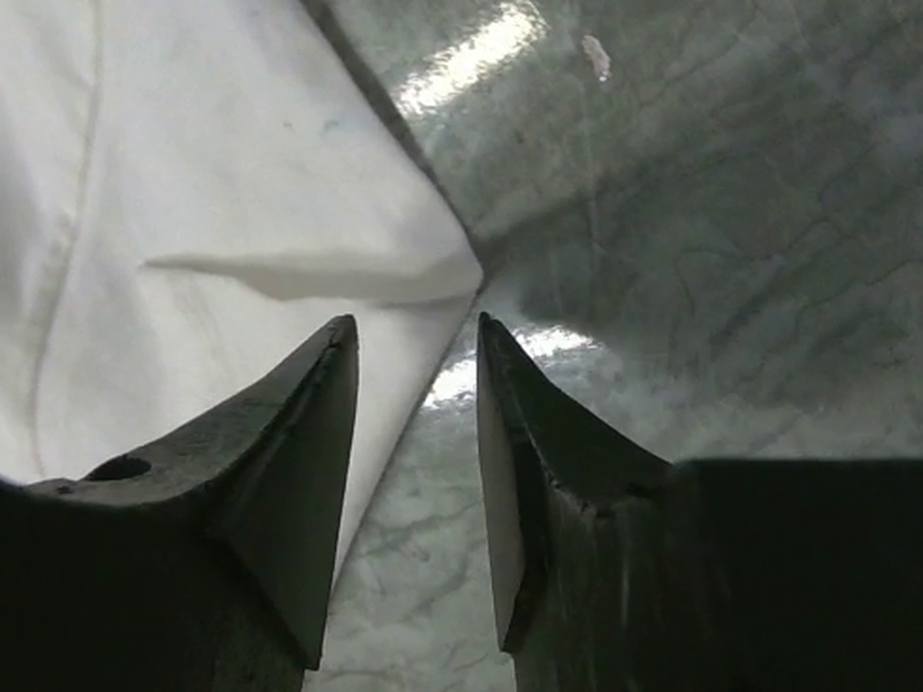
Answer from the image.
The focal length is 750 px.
<question>Determine the left-right offset of the white cloth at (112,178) from the fingertips.</question>
<answer>0.080 meters left.</answer>
<question>Along the gripper's axis, how far is the white cloth ahead of the jaws?</question>
<answer>0.054 meters.</answer>
